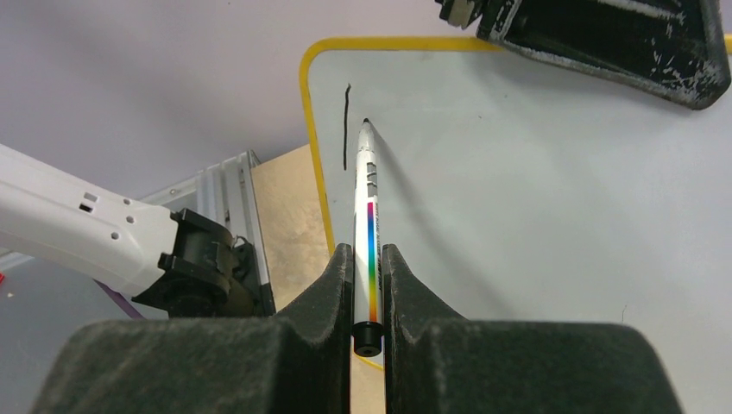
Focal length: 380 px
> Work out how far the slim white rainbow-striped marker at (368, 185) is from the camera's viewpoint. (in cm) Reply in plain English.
Measured from the camera, the slim white rainbow-striped marker at (368, 185) is 17.0 centimeters away.
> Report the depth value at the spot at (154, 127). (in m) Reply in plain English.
The spot at (154, 127) has a depth from the camera of 0.546 meters.
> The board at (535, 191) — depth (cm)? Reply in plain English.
The board at (535, 191) is at a depth of 18.7 centimeters.
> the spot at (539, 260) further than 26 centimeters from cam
no
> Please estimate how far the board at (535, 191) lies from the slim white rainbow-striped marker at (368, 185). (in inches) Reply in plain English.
The estimated distance from the slim white rainbow-striped marker at (368, 185) to the board at (535, 191) is 3.4 inches.
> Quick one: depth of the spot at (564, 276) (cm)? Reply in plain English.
From where the picture was taken, the spot at (564, 276) is about 20.2 centimeters away.
